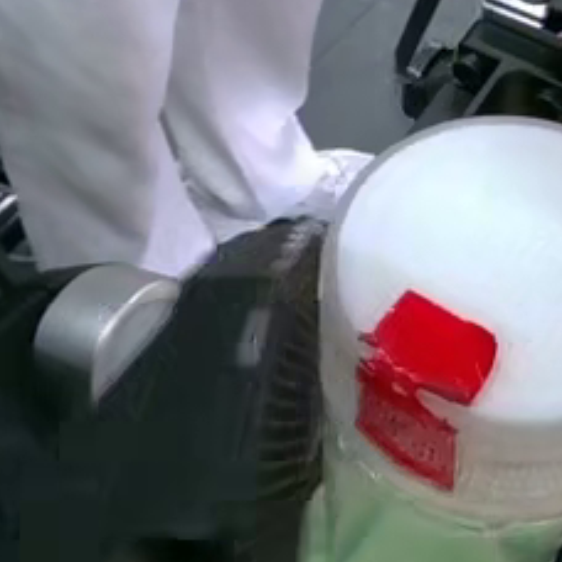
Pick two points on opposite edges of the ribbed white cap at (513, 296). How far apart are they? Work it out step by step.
Physical size ≈ 4.1 cm
Opposite edges: (513, 119), (513, 518)
Size in pixels = 518 - 119 = 399 px
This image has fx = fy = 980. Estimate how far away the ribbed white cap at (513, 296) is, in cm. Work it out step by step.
Depth = focal length × physical size / size in pixels = 980 × 4.1 / 399 = 10.1 cm
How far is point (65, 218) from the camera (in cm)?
75.0
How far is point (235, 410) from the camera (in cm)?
6.8
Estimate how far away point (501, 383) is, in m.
0.08
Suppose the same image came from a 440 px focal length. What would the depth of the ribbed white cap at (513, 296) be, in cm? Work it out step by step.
Depth = focal length × physical size / size in pixels = 440 × 4.1 / 399 = 4.5 cm
